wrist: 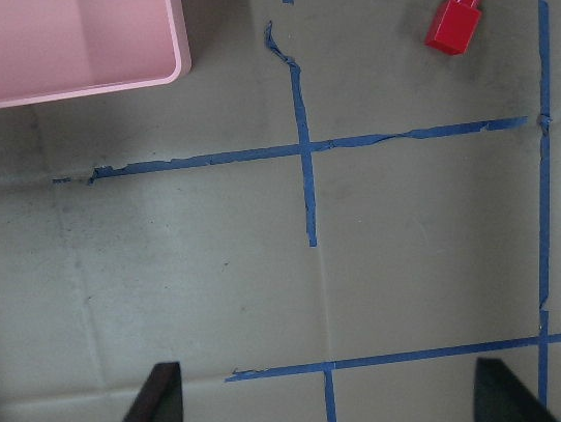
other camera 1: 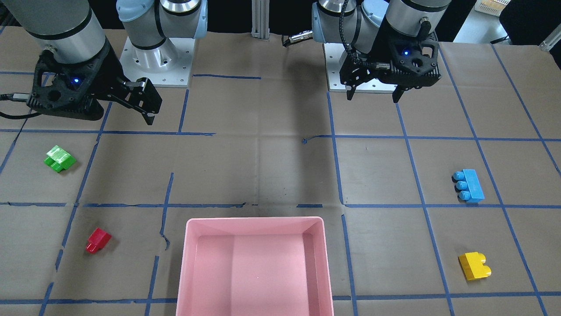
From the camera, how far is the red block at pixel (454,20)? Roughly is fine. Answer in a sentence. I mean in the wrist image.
From where the picture was taken, the red block at pixel (454,20) is about 42cm away.

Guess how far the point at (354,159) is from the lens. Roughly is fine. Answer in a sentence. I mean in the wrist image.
The camera's distance to the point at (354,159) comes out to 47cm.

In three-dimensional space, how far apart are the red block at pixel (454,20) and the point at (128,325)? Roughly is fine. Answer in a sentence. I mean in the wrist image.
The actual distance between the red block at pixel (454,20) and the point at (128,325) is close to 44cm.

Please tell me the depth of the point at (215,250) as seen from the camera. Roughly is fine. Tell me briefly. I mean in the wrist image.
The point at (215,250) lies at roughly 50cm from the camera.

